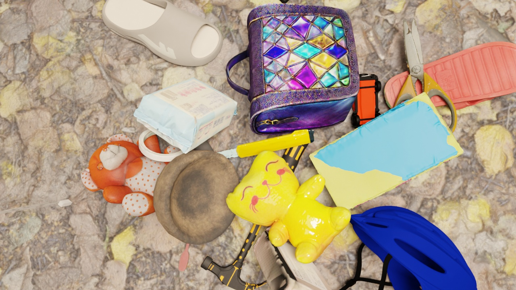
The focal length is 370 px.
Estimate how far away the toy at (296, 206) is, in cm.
61.8
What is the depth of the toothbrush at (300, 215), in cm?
67.3
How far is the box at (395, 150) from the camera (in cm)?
64.0
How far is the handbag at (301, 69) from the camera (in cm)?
65.7
